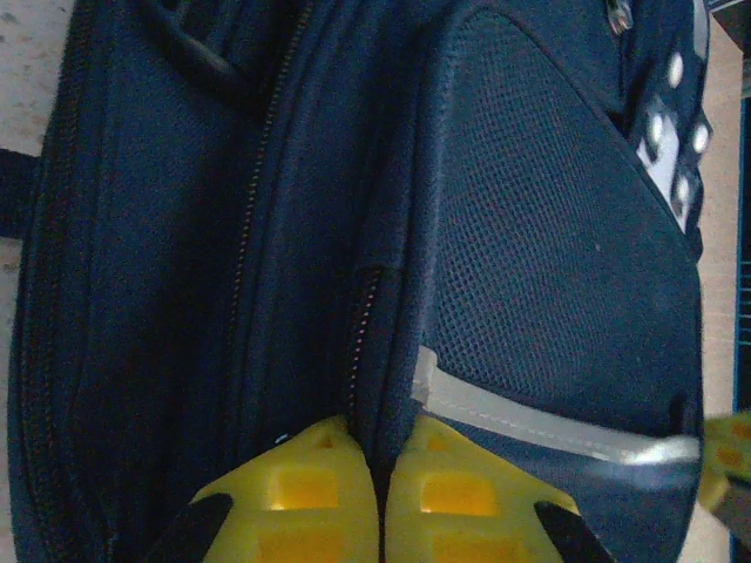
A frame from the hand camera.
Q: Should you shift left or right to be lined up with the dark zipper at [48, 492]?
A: left
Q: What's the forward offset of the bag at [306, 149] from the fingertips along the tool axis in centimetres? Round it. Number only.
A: 4
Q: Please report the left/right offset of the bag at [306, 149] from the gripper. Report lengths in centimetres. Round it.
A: 2 left
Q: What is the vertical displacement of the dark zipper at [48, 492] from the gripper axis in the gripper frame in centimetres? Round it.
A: 2 down
